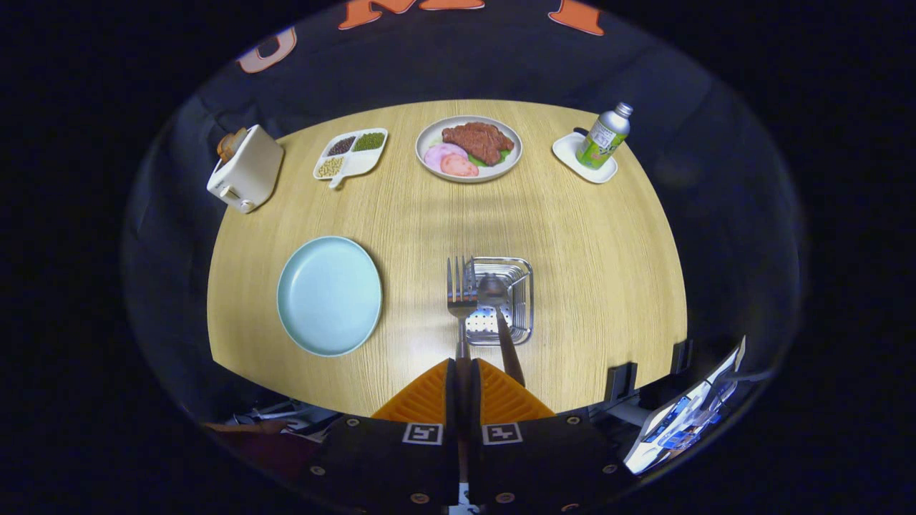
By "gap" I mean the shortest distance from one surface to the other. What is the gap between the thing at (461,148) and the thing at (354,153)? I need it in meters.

0.071

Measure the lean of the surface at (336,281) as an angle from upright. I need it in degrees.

87

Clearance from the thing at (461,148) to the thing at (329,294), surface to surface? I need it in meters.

0.193

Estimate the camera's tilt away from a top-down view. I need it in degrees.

17

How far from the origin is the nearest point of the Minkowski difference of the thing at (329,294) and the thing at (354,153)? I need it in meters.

0.114

